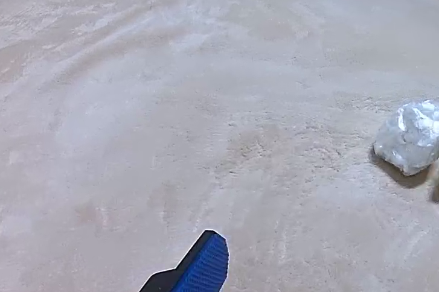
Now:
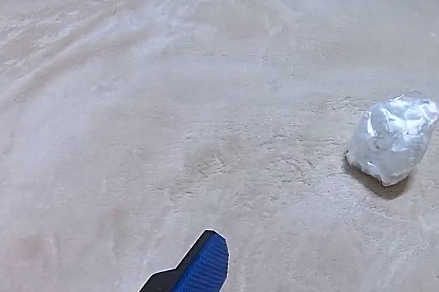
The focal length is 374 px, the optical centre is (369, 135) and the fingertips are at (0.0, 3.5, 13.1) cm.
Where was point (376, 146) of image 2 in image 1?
[404, 139]
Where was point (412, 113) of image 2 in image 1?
[438, 115]
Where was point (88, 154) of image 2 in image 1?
[137, 134]
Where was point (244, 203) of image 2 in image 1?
[283, 183]
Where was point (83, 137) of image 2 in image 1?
[131, 119]
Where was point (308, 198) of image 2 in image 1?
[337, 182]
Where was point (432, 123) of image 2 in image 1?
out of view
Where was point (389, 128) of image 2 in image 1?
[418, 125]
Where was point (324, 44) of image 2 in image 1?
[348, 49]
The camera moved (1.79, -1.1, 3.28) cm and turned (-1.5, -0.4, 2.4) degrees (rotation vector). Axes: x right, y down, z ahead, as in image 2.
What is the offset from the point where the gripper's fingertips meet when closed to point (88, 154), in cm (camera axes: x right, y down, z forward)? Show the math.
Match in image 1: (137, 134)
Lens distortion: too large to triangulate
Depth ~ 17.6 cm
Right of the camera ~ -16.7 cm
Down from the camera ~ 1.1 cm
Offset = (right, down, depth) - fingertips = (-16.7, 1.1, 17.6) - (0.0, 3.5, 13.1) = (-16.7, -2.4, 4.5) cm
Between the fingers? no
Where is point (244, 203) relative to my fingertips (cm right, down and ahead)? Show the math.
Match in image 1: (283, 183)
Lens distortion: too large to triangulate
Depth ~ 19.5 cm
Right of the camera ~ -6.9 cm
Down from the camera ~ 3.7 cm
Offset = (right, down, depth) - fingertips = (-6.9, 3.7, 19.5) - (0.0, 3.5, 13.1) = (-6.9, 0.2, 6.4) cm
Between the fingers? no
